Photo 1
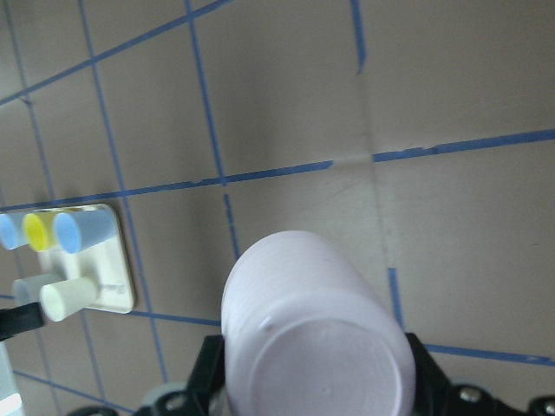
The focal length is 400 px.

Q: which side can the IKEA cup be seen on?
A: left
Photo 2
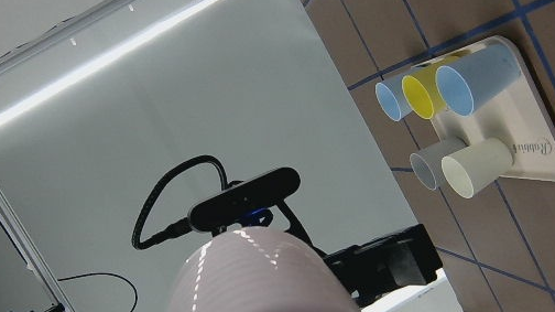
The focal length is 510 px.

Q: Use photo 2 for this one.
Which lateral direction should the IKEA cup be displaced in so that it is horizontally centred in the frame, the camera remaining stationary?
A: left
